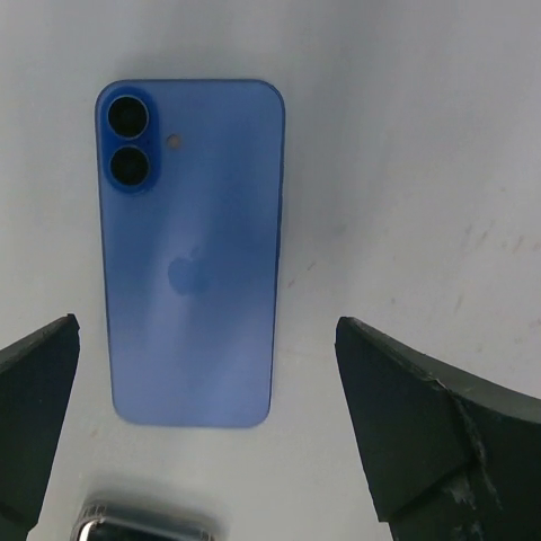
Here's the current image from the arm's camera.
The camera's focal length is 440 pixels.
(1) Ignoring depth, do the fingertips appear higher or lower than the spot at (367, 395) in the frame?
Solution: higher
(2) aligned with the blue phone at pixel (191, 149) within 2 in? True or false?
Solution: true
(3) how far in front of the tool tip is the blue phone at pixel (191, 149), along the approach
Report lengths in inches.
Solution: 2.2
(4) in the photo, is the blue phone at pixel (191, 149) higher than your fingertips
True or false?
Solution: true
